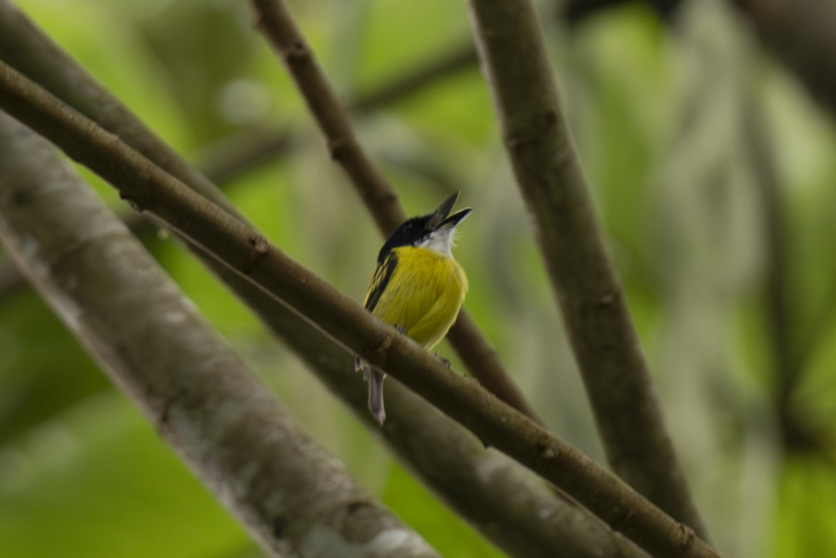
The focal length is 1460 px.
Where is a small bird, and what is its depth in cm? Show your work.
Pixel: (416, 285)
Opposite edges: (373, 414), (456, 192)
Size in pixels = √((456 − 373)² + (414 − 192)²) = 237 px
Real size ≈ 9.3 cm
Depth = focal length × real size ÷ size in pixels = 1460 × 9.3 ÷ 237 = 57.3 cm
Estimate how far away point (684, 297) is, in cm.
64.9
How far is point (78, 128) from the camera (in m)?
0.394
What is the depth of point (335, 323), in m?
0.407
